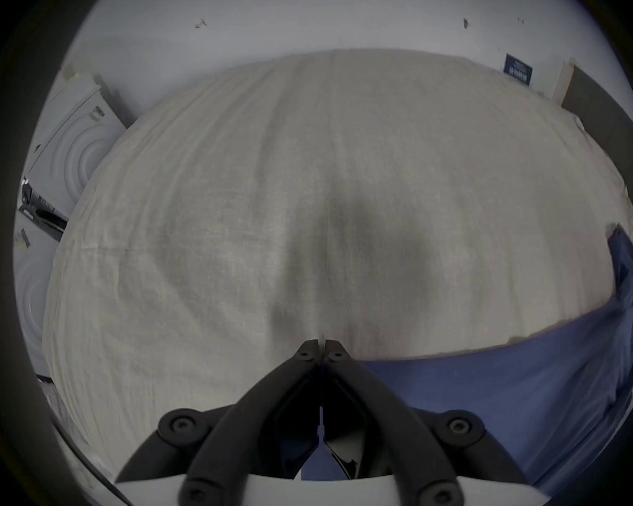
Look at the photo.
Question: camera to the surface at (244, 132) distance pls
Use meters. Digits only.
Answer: 0.218

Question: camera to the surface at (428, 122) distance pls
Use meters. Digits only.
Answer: 0.182

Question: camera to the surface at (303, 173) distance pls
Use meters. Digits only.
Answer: 0.168

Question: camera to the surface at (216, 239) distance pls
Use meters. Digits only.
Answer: 0.156

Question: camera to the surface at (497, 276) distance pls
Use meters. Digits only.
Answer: 0.109

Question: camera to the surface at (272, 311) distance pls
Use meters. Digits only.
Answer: 0.126

